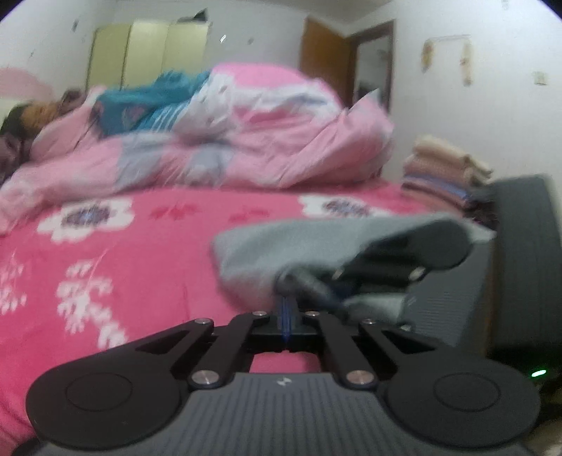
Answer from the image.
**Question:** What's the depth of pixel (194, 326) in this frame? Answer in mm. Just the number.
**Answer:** 94

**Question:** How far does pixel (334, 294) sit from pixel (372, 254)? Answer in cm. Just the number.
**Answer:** 4.0

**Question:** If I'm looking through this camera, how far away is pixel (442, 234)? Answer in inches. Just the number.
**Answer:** 6.1

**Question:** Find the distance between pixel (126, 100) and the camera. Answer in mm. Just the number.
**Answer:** 659

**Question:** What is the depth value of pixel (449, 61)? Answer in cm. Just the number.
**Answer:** 133.8

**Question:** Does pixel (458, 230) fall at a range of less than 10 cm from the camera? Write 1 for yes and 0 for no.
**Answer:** 0

